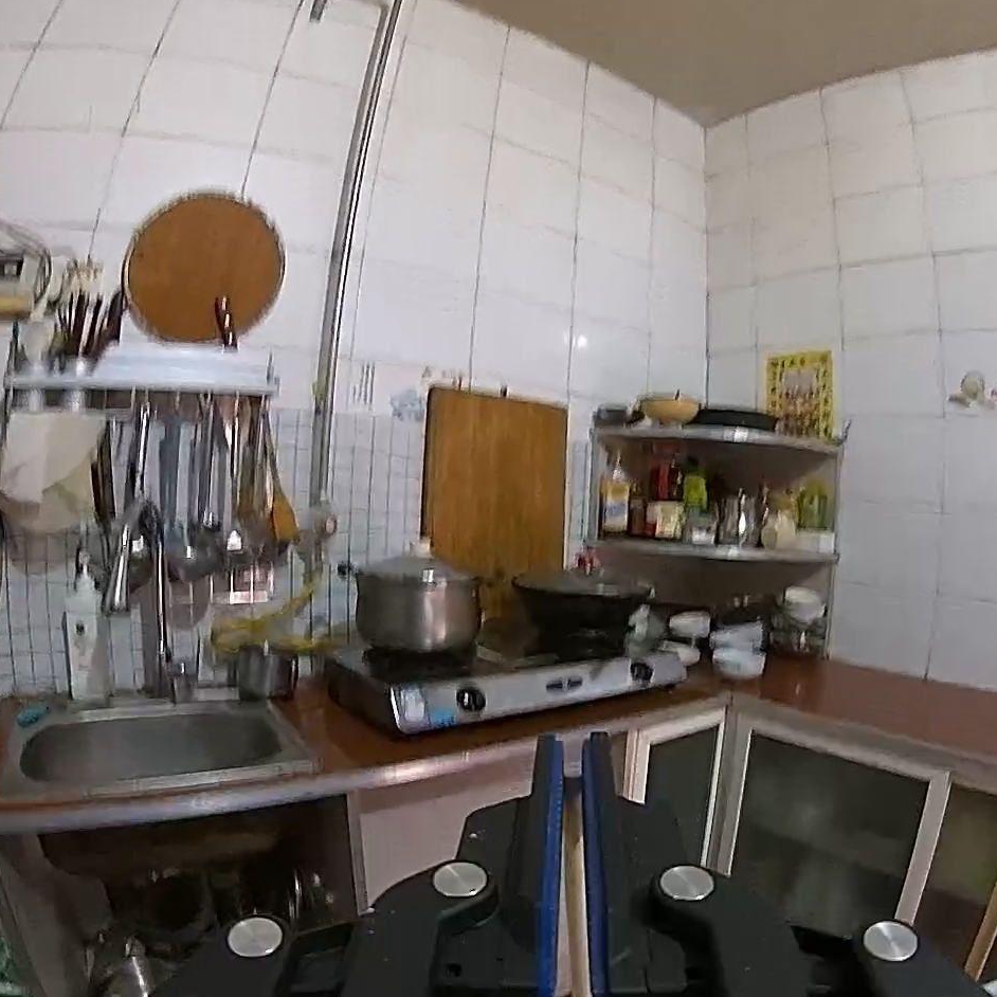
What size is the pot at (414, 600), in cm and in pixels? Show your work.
True size ~ 22.6 cm
Opposite edges: (358, 600), (477, 595)
Apparent size = sqrt((477 - 358)**2 + (600 - 595)**2) = 119 px
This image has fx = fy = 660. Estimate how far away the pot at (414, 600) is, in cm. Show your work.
Distance from the camera = focal length * true size / apparent size = 660 * 22.6 / 119 = 125.3 cm
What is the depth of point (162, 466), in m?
1.108
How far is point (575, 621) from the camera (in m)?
1.413
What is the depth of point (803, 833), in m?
1.362
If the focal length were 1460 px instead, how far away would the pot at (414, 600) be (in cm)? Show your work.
Distance from the camera = focal length * true size / apparent size = 1460 * 22.6 / 119 = 277.3 cm
